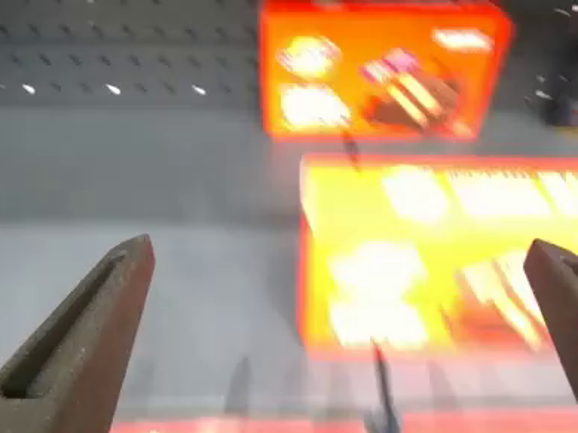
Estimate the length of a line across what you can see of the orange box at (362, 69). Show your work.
Physical size ≈ 19.3 cm
Opposite edges: (261, 69), (498, 70)
Apparent size = √((498 − 261)² + (70 − 69)²) = 237 px
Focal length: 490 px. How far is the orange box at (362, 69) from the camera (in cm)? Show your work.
Depth = focal length × physical size ÷ apparent size = 490 × 19.3 ÷ 237 = 39.9 cm
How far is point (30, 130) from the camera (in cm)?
41.9
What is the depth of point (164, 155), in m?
0.404
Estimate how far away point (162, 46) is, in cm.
40.8
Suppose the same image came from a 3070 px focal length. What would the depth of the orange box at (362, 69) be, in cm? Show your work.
Depth = focal length × physical size ÷ apparent size = 3070 × 19.3 ÷ 237 = 250.0 cm
